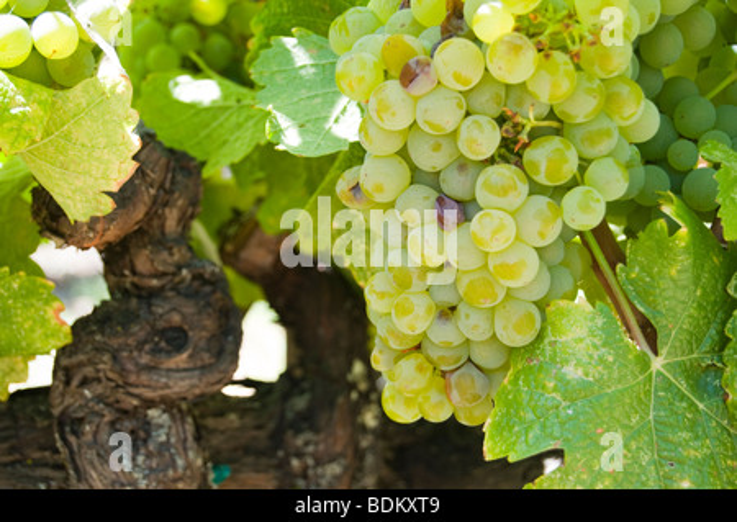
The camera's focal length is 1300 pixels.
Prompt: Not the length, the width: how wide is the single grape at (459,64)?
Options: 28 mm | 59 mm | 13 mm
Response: 13 mm

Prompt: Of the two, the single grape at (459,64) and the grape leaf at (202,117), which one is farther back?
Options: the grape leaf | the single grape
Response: the grape leaf

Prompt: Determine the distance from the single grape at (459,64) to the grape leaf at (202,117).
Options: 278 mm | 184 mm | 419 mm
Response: 184 mm

